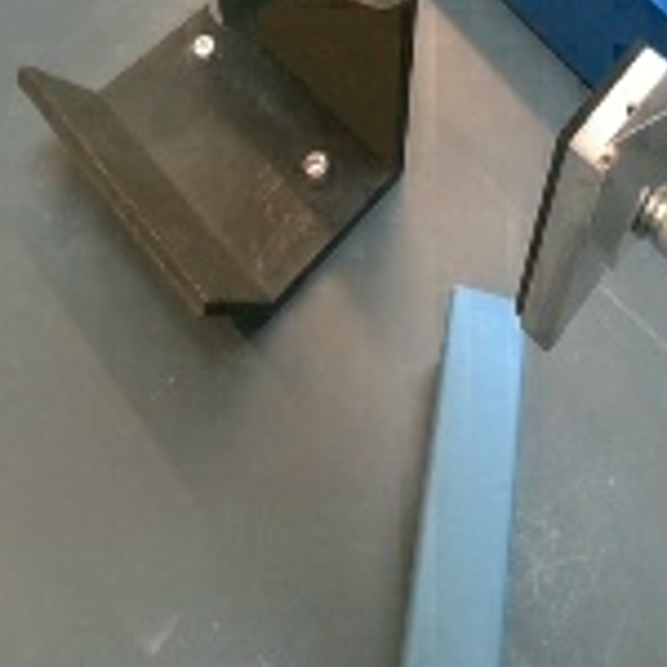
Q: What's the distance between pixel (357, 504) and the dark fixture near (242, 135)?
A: Best guess: 131 mm.
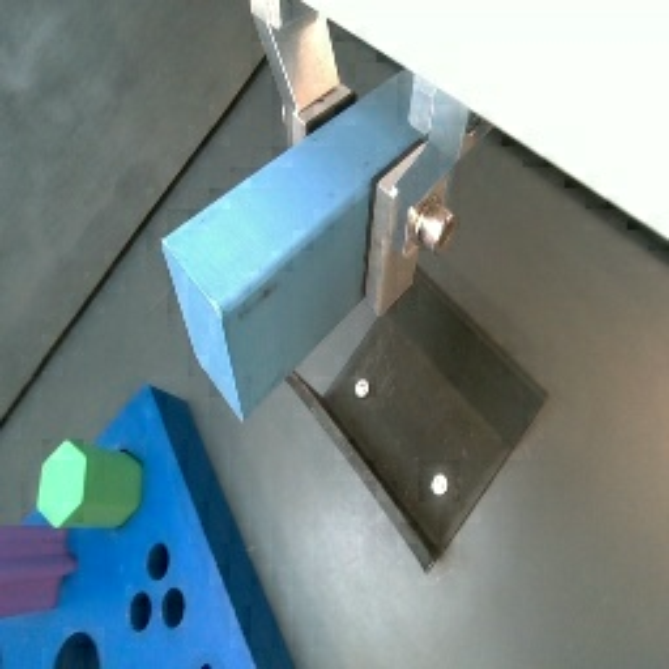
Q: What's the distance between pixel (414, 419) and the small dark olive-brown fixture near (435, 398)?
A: Best guess: 19 mm.
